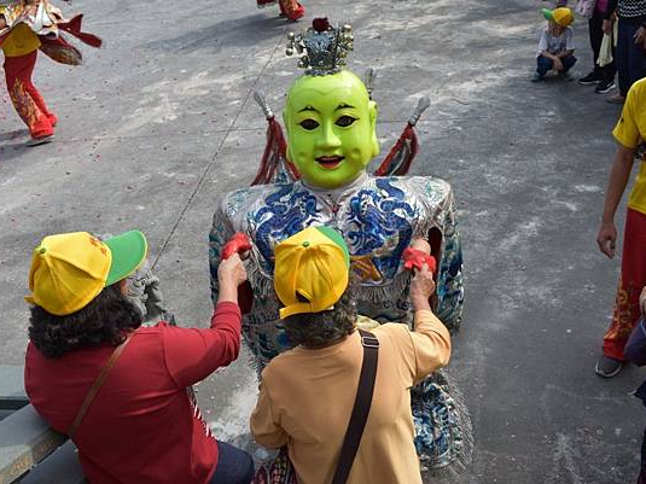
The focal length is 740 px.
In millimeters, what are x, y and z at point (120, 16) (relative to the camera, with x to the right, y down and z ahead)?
(-3090, -3440, 11162)

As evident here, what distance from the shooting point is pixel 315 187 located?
8.68ft

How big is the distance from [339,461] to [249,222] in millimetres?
1026

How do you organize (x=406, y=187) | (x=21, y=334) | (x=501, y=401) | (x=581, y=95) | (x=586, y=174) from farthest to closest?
(x=581, y=95) → (x=586, y=174) → (x=21, y=334) → (x=501, y=401) → (x=406, y=187)

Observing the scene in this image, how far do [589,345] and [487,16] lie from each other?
6167 millimetres

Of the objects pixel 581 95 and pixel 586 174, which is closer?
pixel 586 174

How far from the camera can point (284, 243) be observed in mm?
1900

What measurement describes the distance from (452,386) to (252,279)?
1043 millimetres

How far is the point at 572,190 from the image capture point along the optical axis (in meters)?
4.98

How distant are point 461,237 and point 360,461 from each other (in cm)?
287

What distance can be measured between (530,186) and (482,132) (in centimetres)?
102

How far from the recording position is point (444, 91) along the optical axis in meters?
6.85

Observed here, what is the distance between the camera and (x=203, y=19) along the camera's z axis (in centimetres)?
1033

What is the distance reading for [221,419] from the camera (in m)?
3.44

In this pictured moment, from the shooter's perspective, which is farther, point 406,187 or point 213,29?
point 213,29

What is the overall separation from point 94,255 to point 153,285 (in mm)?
627

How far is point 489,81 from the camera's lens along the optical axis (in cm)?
696

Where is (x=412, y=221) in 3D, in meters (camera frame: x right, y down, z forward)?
(0.31, -0.07, 2.58)

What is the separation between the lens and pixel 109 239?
227 cm

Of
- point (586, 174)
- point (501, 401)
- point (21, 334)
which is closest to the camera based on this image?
point (501, 401)

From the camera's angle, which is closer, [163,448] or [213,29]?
[163,448]

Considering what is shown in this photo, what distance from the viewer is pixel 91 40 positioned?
22.4 feet

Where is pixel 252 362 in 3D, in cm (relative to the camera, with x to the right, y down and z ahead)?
(-30, 52, 316)
